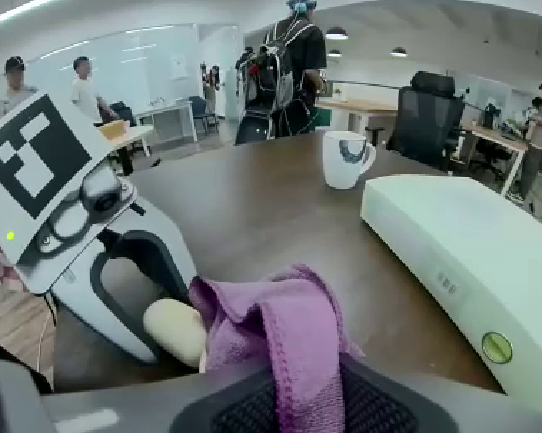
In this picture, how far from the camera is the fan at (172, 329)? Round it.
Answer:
~15 cm
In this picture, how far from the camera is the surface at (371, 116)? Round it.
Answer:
~185 cm
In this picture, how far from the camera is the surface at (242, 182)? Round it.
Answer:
~46 cm
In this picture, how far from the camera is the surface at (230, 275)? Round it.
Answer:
~24 cm
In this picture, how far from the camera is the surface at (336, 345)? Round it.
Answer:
~9 cm
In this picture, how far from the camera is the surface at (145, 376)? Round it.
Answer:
~15 cm
